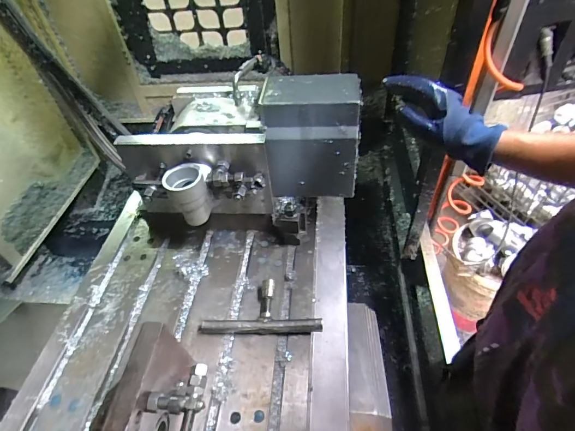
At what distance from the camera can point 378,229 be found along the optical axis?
132.6 cm

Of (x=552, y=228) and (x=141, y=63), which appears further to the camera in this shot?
(x=141, y=63)

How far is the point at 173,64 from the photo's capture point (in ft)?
4.644

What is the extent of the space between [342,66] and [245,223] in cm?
80.8

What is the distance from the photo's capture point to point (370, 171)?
5.277 ft

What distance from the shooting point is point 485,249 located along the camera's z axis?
3.653 feet

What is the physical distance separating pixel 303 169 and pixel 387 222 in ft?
2.284

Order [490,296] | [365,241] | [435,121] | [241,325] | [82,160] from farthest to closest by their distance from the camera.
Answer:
1. [82,160]
2. [365,241]
3. [490,296]
4. [241,325]
5. [435,121]

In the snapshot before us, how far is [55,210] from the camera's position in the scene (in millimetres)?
1407

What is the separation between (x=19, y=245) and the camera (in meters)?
1.266

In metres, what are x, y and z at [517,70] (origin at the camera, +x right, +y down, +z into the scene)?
(0.532, -0.336, 0.810)

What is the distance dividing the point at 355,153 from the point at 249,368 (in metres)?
0.463

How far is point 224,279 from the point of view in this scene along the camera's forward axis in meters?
0.790

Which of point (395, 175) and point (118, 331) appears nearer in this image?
point (118, 331)

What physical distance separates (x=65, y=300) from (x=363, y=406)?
1045 millimetres

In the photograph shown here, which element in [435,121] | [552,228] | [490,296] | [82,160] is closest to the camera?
[552,228]

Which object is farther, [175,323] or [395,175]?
[395,175]

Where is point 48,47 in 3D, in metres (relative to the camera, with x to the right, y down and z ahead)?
(-0.934, -0.658, 1.372)

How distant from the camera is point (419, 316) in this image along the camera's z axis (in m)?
1.003

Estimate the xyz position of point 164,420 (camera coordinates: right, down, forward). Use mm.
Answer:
(-182, 304, 520)

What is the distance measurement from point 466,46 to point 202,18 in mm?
946

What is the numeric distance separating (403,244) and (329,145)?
518 millimetres

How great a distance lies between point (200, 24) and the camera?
50.12 inches
